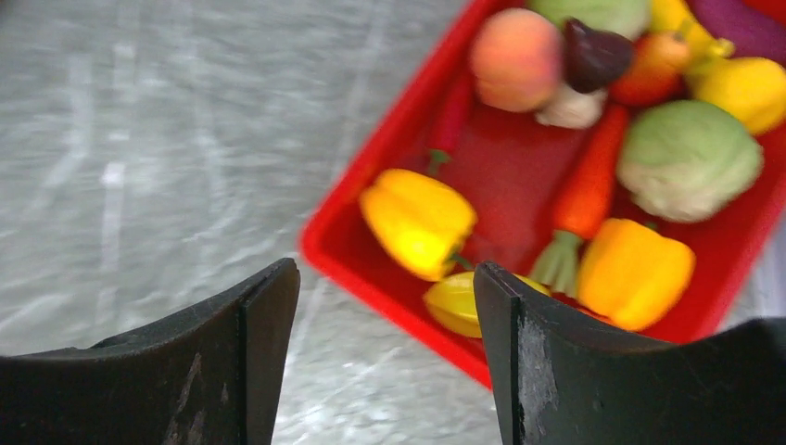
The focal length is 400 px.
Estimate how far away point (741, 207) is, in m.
0.326
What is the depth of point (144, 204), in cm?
35.8
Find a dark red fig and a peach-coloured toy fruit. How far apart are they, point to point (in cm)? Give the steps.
Dark red fig: pixel (599, 51), depth ≈ 29.4 cm
Peach-coloured toy fruit: pixel (516, 46), depth ≈ 31.2 cm
Difference in the image plane ≈ 5.7 cm
Depth difference = 31.2 − 29.4 = 1.8 cm
Straight-line distance = √(difference in the image plane² + depth difference²) = √(5.7² + 1.8²) = 6.0 cm
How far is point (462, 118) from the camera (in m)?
0.351
